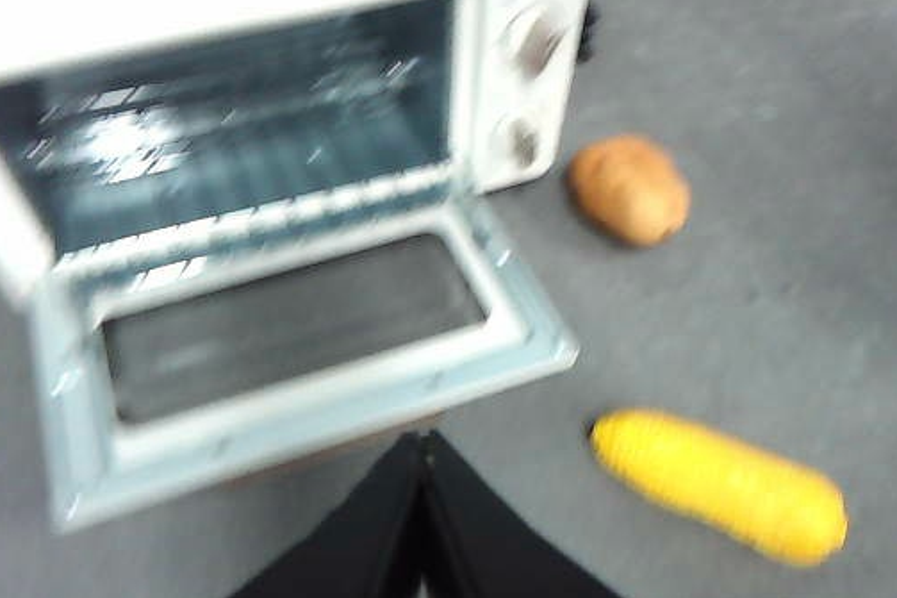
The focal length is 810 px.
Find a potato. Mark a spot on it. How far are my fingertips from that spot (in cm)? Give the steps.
Where the fingertips would meet: pixel (426, 488), depth: about 12.3 cm
Potato: pixel (630, 190), depth: about 52.8 cm
Forward = object depth - fingertip depth = 52.8 - 12.3 = 40.5 cm
Right of the fingertips: about 13.6 cm
Down from the fingertips: about -9.7 cm
Straight-line distance = sqrt(forward^2 + right^2 + down^2) = sqrt(40.5^2 + 13.6^2 + (-9.7)^2) = 43.8 cm
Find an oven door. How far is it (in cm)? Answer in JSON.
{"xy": [302, 332], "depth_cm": 52.3}
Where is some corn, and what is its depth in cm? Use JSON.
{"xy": [719, 482], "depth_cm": 43.1}
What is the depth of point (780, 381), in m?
0.51
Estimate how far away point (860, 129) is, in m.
0.64
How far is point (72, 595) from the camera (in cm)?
42.8
